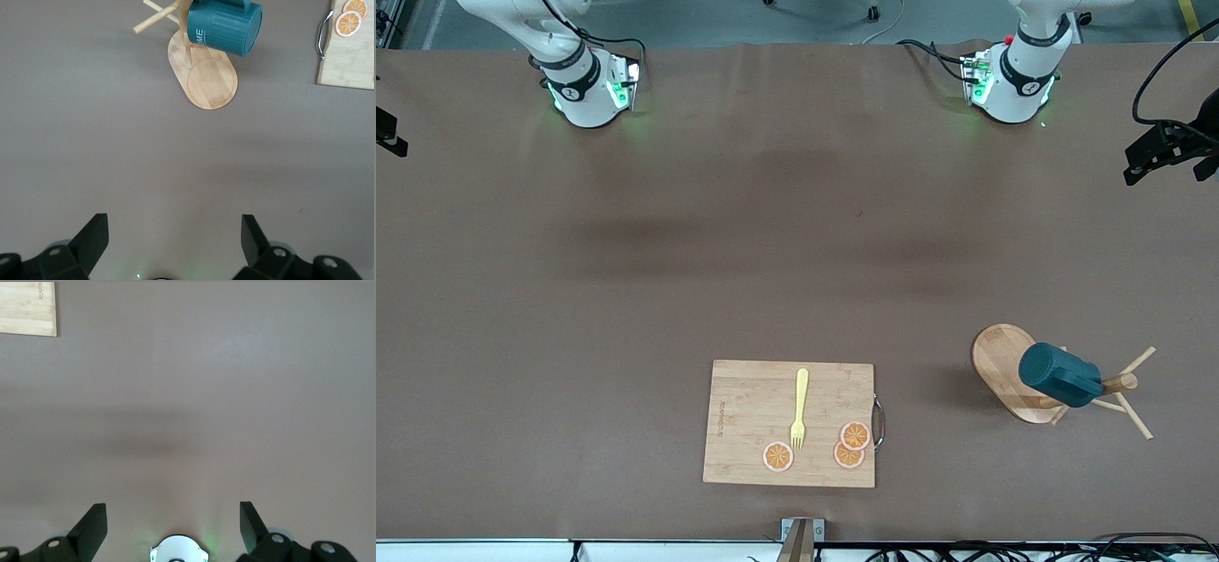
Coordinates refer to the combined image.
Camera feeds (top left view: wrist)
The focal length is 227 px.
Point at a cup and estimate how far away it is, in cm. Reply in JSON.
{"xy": [224, 26], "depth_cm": 33.3}
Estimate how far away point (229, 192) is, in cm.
63.7
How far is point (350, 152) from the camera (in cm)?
61.4
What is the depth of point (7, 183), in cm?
63.8
